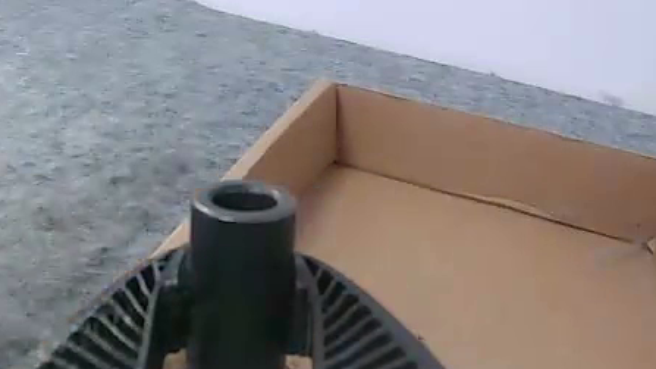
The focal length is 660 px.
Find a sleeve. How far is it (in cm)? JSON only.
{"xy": [241, 233], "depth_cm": 11.1}
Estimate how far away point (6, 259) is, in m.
0.262
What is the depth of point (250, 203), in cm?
12.5
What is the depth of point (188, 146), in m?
0.338
